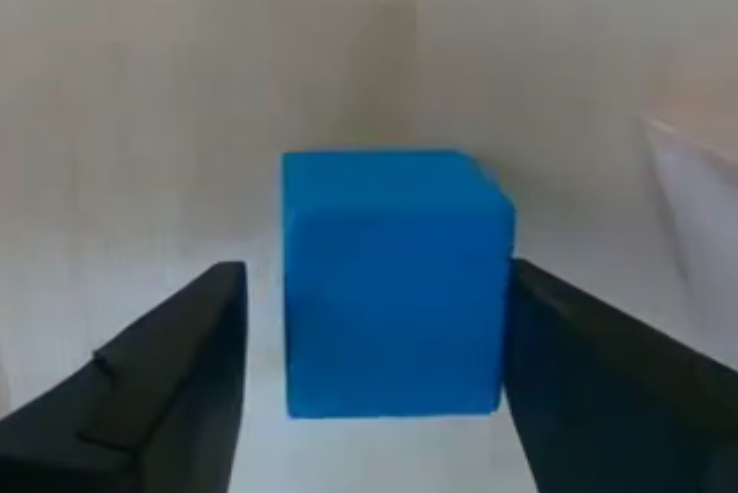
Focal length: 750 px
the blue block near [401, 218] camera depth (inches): 3.7
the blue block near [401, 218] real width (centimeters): 2.8
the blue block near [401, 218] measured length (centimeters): 4.0
